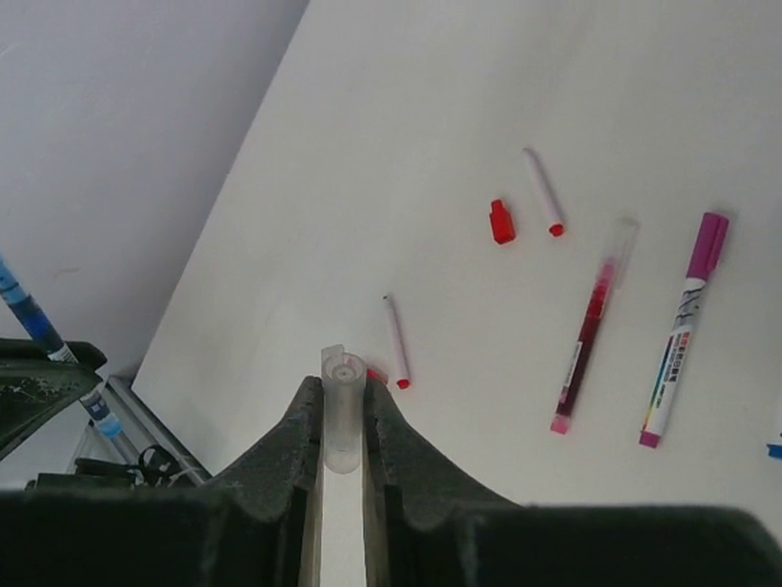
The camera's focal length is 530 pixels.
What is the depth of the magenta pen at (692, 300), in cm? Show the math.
Real size ~ 13.9 cm
Opposite edges: (650, 446), (718, 213)
Apparent size = sqrt((718 - 650)**2 + (446 - 213)**2) = 243 px
Depth = focal length * real size / apparent size = 530 * 13.9 / 243 = 30.3 cm
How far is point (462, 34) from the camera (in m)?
0.501
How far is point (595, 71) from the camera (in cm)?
39.2
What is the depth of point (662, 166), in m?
0.338
